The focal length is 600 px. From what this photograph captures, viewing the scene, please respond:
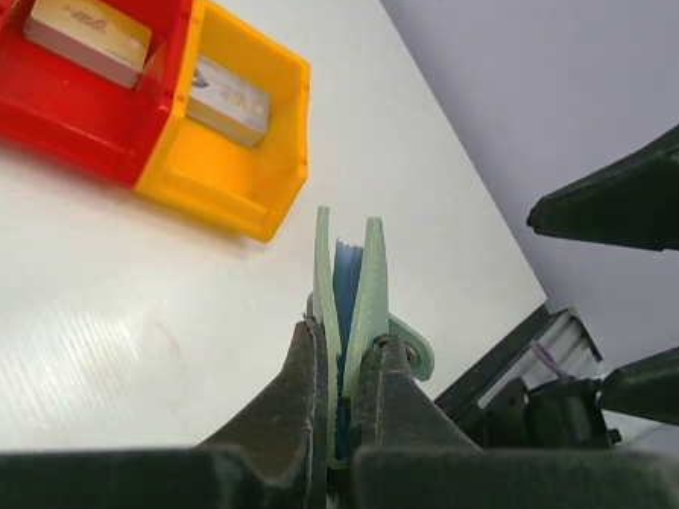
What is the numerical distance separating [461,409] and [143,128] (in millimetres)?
419

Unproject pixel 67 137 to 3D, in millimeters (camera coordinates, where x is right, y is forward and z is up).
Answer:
(-189, 433, 81)

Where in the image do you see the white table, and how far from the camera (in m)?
(52,339), 0.410 m

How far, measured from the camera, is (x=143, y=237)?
0.484 meters

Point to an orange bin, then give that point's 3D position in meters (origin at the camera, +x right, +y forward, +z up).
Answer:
(210, 195), at (-0.103, 0.490, 0.047)

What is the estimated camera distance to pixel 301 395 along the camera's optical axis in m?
0.099

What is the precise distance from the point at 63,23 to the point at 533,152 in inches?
23.48

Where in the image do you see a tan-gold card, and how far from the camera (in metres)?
(87, 31), 0.499 metres

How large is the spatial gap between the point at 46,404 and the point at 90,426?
0.100 ft

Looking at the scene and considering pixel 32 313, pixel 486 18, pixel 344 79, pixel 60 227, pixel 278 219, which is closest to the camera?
pixel 32 313

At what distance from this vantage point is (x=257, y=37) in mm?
547

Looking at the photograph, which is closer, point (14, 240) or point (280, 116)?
point (14, 240)

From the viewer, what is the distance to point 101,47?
50.0 centimetres

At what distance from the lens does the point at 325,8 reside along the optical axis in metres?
0.784

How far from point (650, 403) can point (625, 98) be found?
26.90 inches

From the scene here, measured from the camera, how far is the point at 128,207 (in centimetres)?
48.7

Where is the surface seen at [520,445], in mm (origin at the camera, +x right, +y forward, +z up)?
(180, 575, -191)

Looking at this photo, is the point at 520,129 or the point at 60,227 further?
the point at 520,129

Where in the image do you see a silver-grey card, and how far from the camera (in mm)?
(230,101), 565 mm

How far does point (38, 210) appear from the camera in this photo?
442mm

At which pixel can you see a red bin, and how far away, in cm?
[44,134], 42.7 cm

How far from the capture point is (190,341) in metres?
0.471
